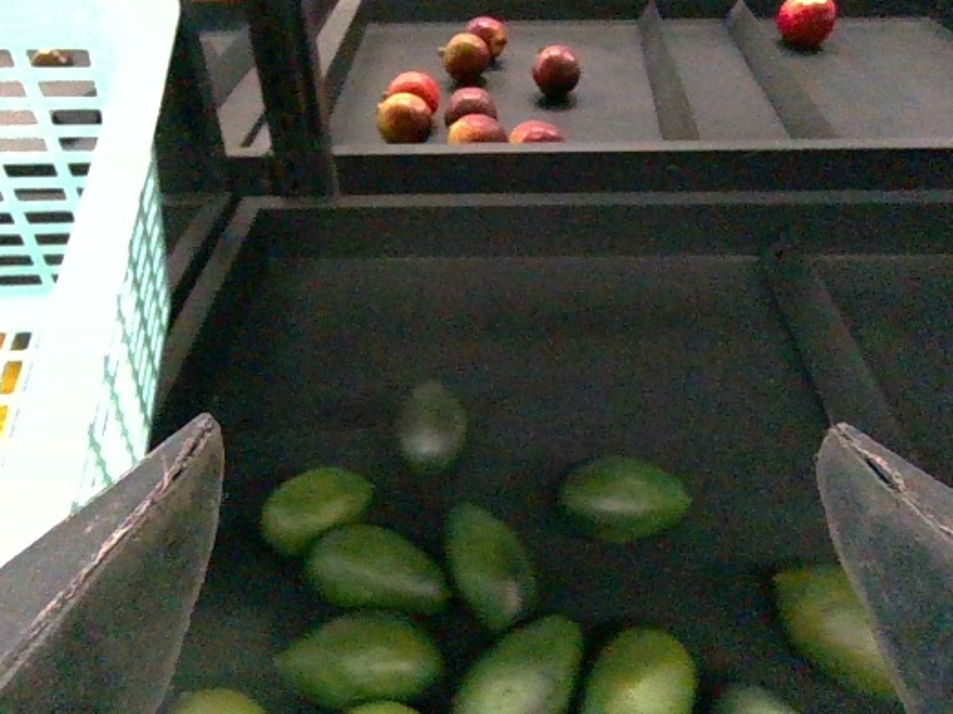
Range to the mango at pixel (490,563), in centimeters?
45.4 cm
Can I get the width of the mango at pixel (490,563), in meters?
0.051 m
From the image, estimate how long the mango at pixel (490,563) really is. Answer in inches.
3.2 in
